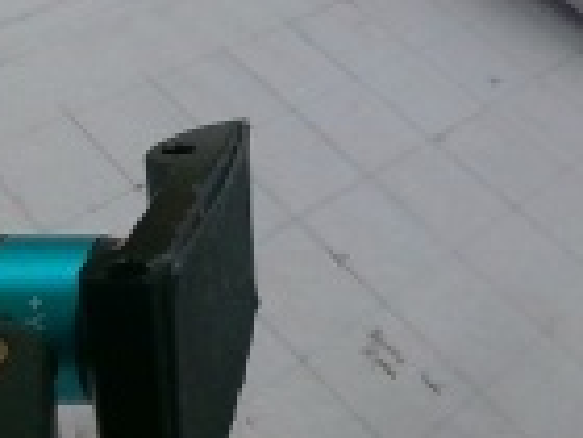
1. Is the surface at (543, 60) less than 20 inches out from the lens? (yes/no)
Yes
2. Is the surface at (310, 31) less than 6 inches out from the lens? (yes/no)
No
3. Is the surface at (356, 181) less than 4 inches out from the lens? (yes/no)
No
4. Is the surface at (197, 93) less than 11 inches out from the lens? (yes/no)
Yes
5. Is the surface at (543, 244) less than 3.2 inches out from the lens? (yes/no)
No
6. Is the surface at (251, 423) less than 10 inches out from the lens? (yes/no)
Yes
